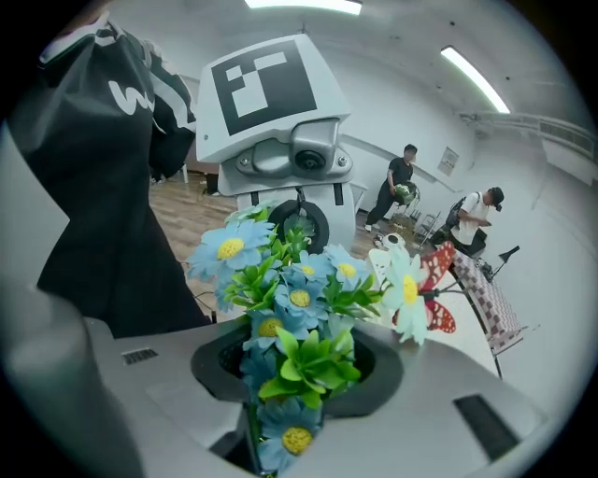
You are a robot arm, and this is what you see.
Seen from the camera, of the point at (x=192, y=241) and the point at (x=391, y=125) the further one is the point at (x=391, y=125).
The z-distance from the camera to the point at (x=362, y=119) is 1.89 metres.
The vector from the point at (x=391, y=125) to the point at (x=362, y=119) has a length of 0.55 metres.
